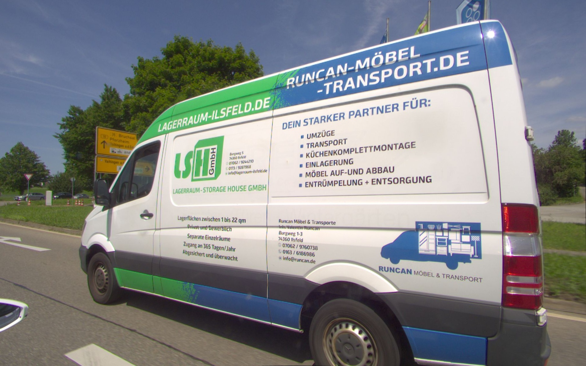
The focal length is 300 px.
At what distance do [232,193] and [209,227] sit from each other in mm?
417

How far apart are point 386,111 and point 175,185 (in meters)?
2.33

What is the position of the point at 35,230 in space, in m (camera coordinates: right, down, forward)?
(-10.36, 1.62, 12.06)

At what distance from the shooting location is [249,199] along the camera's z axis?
276 cm

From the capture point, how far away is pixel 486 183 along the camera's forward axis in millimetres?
1815

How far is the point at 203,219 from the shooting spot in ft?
9.89

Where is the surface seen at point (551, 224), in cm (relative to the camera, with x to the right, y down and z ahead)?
(141, 19, 163)

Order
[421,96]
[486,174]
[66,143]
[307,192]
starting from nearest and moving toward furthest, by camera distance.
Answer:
[486,174] < [421,96] < [307,192] < [66,143]

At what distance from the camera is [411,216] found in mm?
1980

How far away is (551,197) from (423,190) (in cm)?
65

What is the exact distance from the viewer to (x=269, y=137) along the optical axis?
2.74m

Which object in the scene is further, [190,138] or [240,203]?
[190,138]

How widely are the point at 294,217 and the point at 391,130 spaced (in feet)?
3.28

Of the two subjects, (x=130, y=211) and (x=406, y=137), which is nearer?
(x=406, y=137)

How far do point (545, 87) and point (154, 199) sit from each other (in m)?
3.70

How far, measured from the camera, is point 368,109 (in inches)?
89.8

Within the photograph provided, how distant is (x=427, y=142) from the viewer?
2.01 metres

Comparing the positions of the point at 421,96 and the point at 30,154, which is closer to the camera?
the point at 421,96

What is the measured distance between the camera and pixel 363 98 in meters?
2.29

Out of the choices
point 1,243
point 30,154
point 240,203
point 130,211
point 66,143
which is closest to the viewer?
point 240,203

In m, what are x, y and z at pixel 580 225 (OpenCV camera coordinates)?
(1.50, 0.19, 1.57)

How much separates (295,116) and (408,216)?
49.2 inches

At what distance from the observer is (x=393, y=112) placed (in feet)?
7.14
